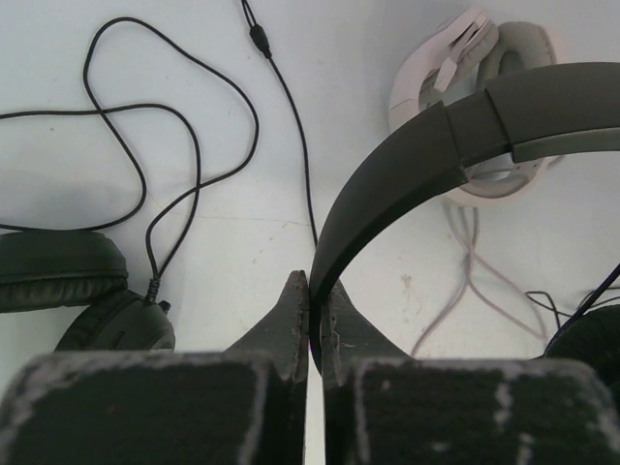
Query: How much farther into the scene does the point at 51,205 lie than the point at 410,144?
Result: 0.286 metres.
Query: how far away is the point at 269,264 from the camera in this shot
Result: 0.403 metres.
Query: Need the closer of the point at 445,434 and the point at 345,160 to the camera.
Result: The point at 445,434.
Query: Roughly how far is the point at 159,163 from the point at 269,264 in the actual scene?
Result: 0.143 metres.
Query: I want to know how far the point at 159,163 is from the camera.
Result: 0.400 metres.
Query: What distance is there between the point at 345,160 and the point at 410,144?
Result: 0.355 metres.
